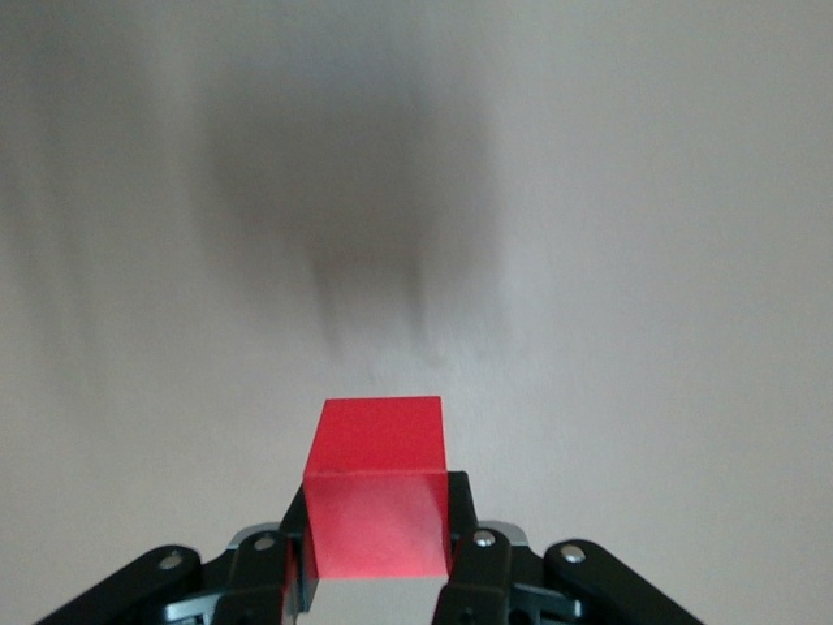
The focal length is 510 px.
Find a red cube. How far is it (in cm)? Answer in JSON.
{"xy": [374, 474], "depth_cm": 12.7}
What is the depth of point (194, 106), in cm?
23.5
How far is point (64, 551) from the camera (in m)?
0.284
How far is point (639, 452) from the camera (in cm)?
27.5
